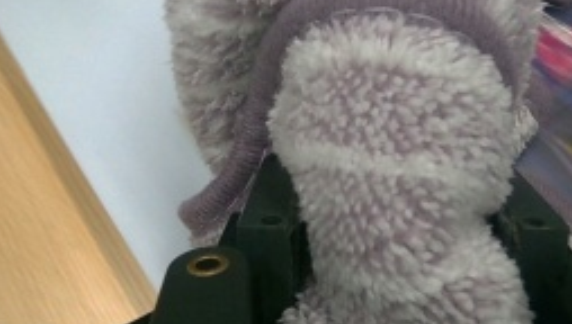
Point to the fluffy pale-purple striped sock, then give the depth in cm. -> (395, 194), 6.9 cm
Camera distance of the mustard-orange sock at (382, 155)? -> No mustard-orange sock in this image.
